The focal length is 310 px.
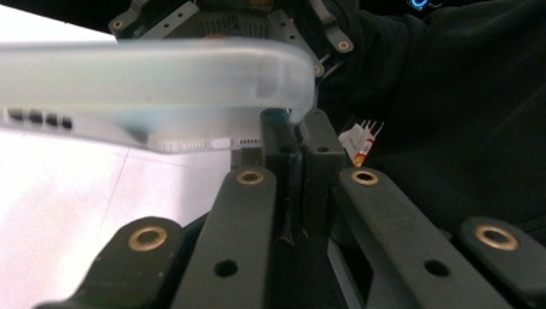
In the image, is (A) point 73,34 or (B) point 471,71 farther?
(A) point 73,34

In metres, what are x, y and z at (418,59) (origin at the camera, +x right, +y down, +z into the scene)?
(0.163, -0.106, 0.347)

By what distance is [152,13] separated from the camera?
17.5 cm

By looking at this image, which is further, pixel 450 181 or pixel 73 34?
pixel 73 34

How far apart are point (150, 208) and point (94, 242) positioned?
0.173 feet

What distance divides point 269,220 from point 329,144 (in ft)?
0.114

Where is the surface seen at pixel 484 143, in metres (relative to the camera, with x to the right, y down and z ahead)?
(0.194, -0.010, 0.285)

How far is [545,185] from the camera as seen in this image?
24.0 cm

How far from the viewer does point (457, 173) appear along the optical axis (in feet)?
0.972

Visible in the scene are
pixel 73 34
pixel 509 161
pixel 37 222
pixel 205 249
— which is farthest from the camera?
pixel 73 34

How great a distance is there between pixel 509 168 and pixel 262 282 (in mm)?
292

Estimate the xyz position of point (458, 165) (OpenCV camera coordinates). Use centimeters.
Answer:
(17.8, 1.1, 29.7)

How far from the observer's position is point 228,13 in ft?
0.587

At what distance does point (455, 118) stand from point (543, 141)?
77mm

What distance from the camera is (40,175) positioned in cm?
26.3

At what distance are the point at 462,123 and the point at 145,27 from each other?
0.294 metres

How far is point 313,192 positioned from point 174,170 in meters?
0.260

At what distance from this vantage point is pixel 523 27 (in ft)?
0.920

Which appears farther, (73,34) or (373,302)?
(73,34)

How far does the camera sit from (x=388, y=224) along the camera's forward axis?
64 millimetres

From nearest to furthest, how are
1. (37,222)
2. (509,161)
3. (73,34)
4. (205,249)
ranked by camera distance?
(205,249) → (37,222) → (509,161) → (73,34)

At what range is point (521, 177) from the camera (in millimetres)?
254

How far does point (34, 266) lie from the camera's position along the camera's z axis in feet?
0.695
